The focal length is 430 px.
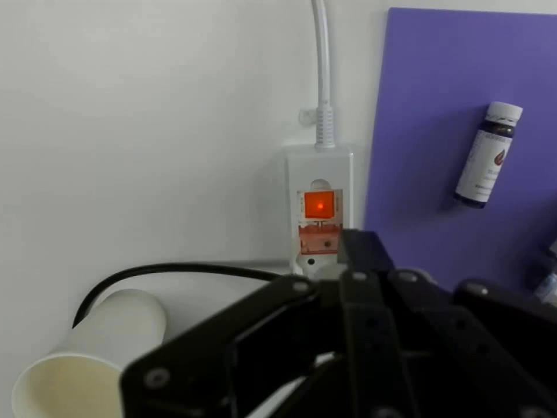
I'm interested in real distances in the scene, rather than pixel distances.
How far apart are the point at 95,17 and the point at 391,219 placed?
0.272 m

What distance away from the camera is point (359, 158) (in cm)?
33.8

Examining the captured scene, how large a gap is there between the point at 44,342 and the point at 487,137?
0.418 m

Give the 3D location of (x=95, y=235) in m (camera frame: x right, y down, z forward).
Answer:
(-0.154, 0.022, 0.361)

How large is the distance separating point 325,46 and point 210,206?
0.153 meters

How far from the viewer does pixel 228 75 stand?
1.046 ft

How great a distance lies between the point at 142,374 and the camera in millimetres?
86

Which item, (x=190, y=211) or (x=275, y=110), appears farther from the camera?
(x=190, y=211)

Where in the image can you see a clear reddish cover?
(318, 240)

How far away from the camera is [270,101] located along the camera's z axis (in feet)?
1.064

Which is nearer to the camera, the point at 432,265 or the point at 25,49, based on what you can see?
the point at 25,49

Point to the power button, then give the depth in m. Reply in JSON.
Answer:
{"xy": [318, 205], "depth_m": 0.312}

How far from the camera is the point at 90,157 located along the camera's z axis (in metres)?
0.340

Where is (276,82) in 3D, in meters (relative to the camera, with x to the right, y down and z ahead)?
(-0.001, -0.095, 0.320)

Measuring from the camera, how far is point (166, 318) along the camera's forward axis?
15.23 inches

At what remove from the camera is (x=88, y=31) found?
0.310 metres

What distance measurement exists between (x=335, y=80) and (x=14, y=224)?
288 millimetres

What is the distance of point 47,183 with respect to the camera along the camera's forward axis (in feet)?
1.139
